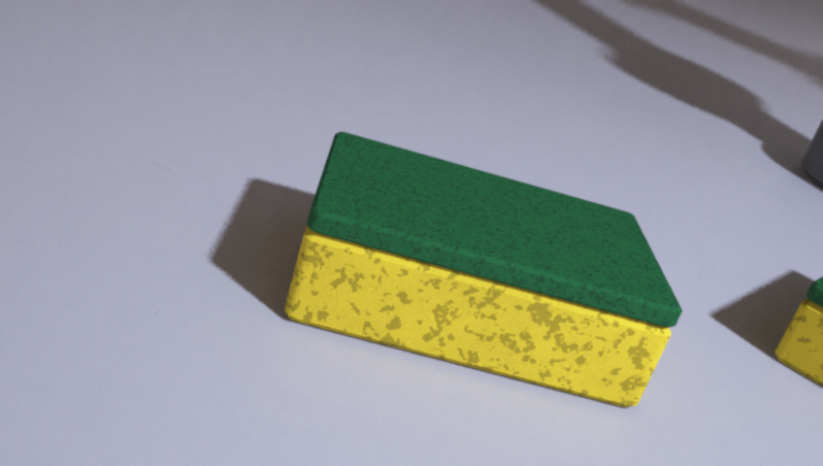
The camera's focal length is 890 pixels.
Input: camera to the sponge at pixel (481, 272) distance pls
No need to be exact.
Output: The depth is 9 in.
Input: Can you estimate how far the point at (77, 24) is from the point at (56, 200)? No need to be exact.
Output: Just about 7 in.
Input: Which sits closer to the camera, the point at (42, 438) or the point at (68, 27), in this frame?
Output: Closer: the point at (42, 438)
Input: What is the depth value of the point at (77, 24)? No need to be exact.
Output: I'd estimate 15 in.
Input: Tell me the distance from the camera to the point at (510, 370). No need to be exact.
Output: About 9 in.
